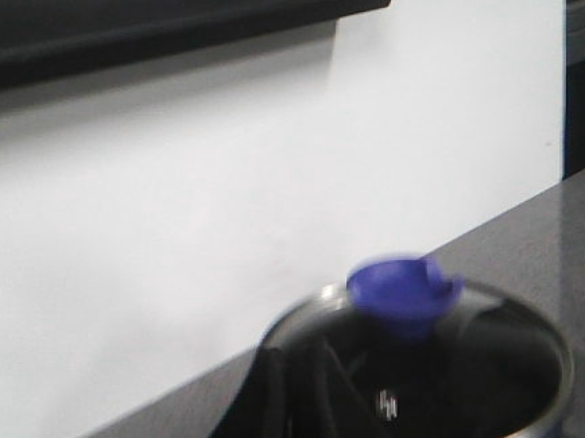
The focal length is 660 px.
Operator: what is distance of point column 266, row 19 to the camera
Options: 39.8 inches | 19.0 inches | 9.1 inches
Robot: 19.0 inches
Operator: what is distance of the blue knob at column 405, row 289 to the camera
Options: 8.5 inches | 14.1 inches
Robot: 14.1 inches
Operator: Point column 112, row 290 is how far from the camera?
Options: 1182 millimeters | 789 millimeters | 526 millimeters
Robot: 526 millimeters
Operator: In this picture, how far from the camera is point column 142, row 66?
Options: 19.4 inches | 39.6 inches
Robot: 19.4 inches
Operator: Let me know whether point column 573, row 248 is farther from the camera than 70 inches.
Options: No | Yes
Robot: No
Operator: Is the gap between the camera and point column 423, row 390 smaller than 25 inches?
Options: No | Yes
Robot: Yes
